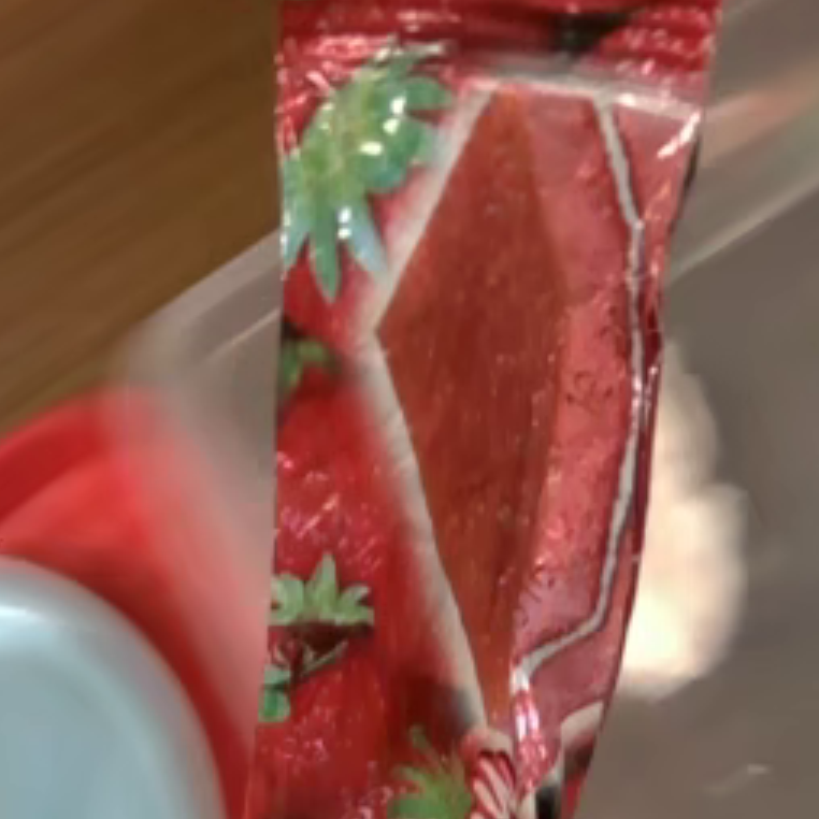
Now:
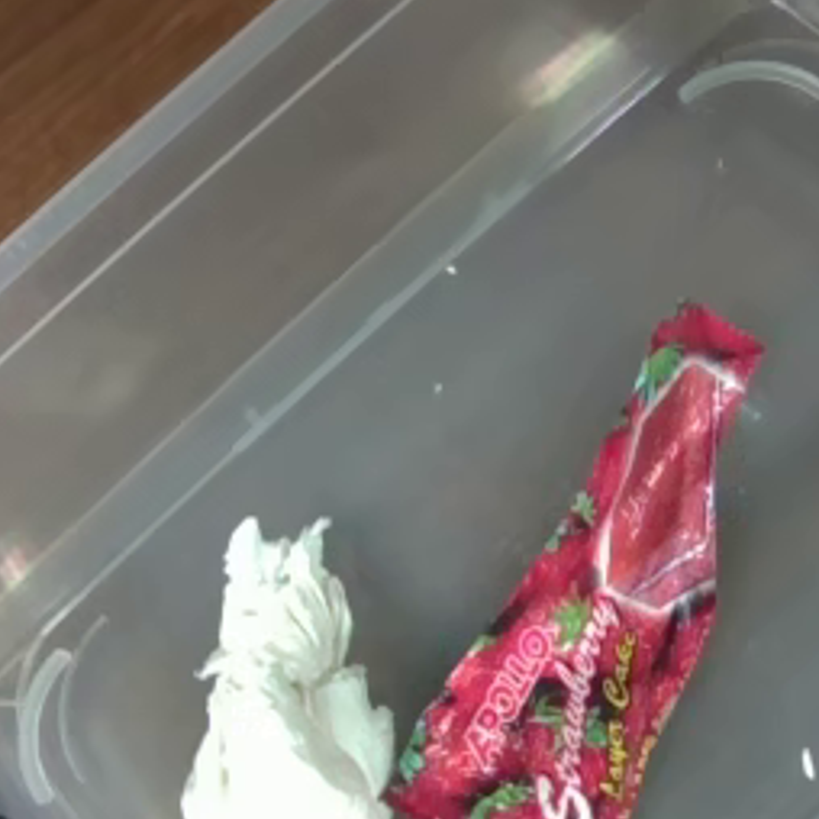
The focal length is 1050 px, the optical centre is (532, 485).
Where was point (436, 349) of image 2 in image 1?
[809, 245]
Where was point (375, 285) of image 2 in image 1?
[761, 182]
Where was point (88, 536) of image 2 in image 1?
hidden
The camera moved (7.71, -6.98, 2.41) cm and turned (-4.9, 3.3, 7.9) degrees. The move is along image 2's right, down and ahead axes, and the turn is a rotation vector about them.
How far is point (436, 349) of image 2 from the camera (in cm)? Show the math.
Match in image 1: (809, 245)
Lens distortion: small
Without the rotation = (809, 245) rotated by (4.9, -3.3, -7.9) degrees = (709, 120)
Parallax in x = 709 - 436 = 273 px
Pixels from centre = 709 - 532 = 177 px
Depth = (focal length · move right - pixels from centre · move ahead) / parallax = (1050 · 7.71 - 177 · 2.41) / 273 = (8095.5 - 426.57) / 273 = 7668.93 / 273 = 28.1 cm
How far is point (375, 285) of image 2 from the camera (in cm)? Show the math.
Match in image 1: (761, 182)
Lens distortion: small
Without the rotation = (761, 182) rotated by (4.9, -3.3, -7.9) degrees = (654, 60)
Parallax in x = 654 - 375 = 279 px
Pixels from centre = 654 - 532 = 122 px
Depth = (focal length · move right - pixels from centre · move ahead) / parallax = (1050 · 7.71 - 122 · 2.41) / 279 = (8095.5 - 294.02) / 279 = 7801.48 / 279 = 28.0 cm
